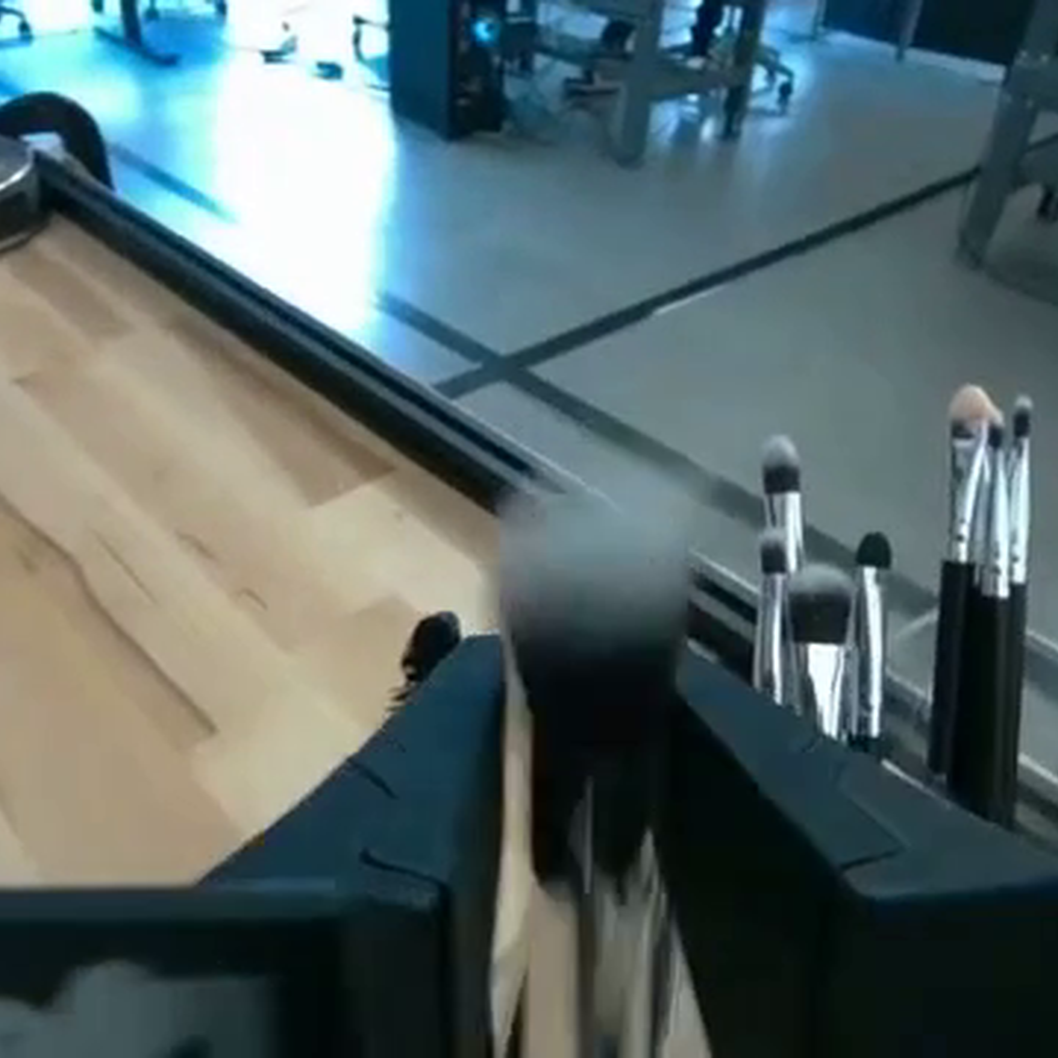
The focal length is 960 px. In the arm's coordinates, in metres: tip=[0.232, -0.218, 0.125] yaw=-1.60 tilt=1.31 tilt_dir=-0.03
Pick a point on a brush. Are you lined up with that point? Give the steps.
Brush: pixel (974, 409)
Where the gripper would land if it went straight down: below the picture
Offset right in the picture ≈ 0.089 m
Offset up in the picture ≈ 0.099 m
Picture right, in the arm's axes = (cos(yaw), sin(yaw)) = (cos(-1.60), sin(-1.60)) = (-0.029, -1.000)
Picture up, in the arm's axes = (-sin(yaw), cos(yaw)) = (1.000, -0.029)
Move = offset right · picture right + offset up · picture up = 0.089 · (-0.029, -1.000) + 0.099 · (1.000, -0.029) = (0.096, -0.092) m
Goal = tip + move = (0.232, -0.218) + (0.096, -0.092) = (0.328, -0.310) m
Length of the move = √(0.096² + (-0.092)²) = 0.133 m
Lined up (within 0.02 m)? 0.133 ≥ 0.02, so no
